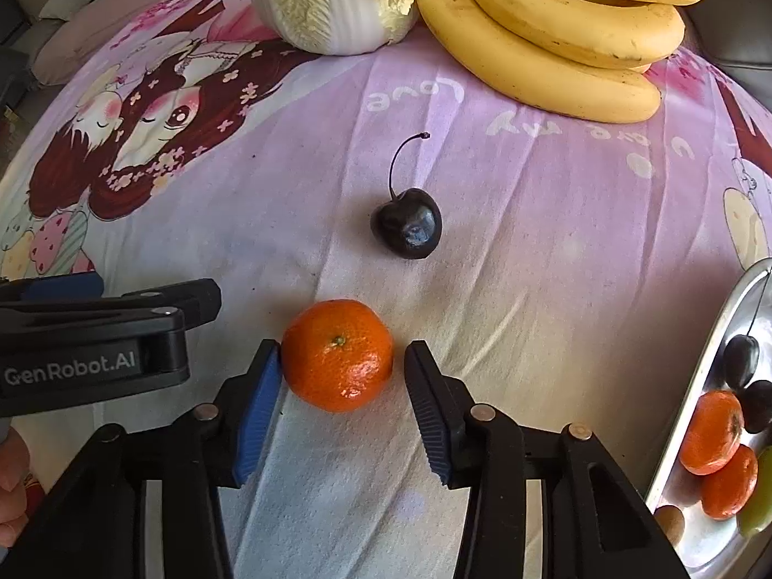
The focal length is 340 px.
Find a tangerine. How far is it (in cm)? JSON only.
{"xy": [338, 351], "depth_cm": 10.5}
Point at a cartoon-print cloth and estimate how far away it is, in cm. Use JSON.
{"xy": [206, 147], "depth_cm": 19.6}
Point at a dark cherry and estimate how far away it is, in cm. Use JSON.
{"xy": [405, 224], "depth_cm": 12.8}
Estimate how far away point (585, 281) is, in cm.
11.6
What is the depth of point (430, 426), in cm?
8.4
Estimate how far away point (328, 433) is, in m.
0.120
